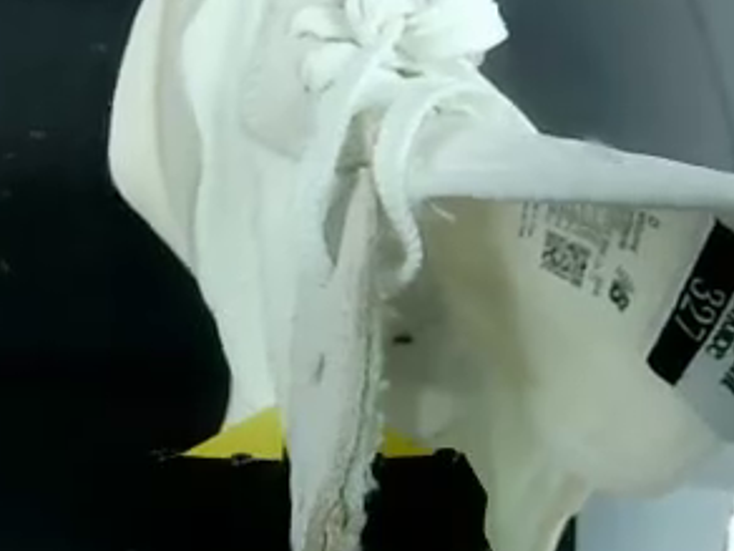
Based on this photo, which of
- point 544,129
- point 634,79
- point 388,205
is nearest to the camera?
point 388,205

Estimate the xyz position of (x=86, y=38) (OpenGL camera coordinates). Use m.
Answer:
(-0.102, 0.085, -0.161)

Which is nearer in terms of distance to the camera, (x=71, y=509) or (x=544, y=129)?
(x=71, y=509)

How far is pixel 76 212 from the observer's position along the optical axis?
0.16 metres

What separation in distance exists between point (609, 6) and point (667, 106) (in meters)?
0.08

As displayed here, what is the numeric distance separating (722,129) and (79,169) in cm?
45.9

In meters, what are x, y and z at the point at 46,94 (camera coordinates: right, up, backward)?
(-0.113, 0.061, -0.155)

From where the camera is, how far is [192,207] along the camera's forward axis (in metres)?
0.13

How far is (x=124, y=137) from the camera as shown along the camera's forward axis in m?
0.14

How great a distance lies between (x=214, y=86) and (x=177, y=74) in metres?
0.01

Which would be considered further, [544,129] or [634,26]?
[634,26]

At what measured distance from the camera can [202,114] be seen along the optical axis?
117 millimetres

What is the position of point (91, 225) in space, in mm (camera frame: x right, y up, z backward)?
(-93, 15, -162)

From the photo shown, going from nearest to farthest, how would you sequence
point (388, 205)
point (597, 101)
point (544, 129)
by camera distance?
point (388, 205), point (544, 129), point (597, 101)

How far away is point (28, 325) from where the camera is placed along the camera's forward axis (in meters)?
0.15

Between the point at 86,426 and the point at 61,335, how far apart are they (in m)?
0.03

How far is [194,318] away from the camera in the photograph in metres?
0.18

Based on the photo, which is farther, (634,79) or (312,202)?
(634,79)

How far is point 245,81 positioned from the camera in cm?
11.0

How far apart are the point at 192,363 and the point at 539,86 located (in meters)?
0.22

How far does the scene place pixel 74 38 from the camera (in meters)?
0.16

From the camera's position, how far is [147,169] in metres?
0.14

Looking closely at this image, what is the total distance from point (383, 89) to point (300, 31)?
3.1 cm
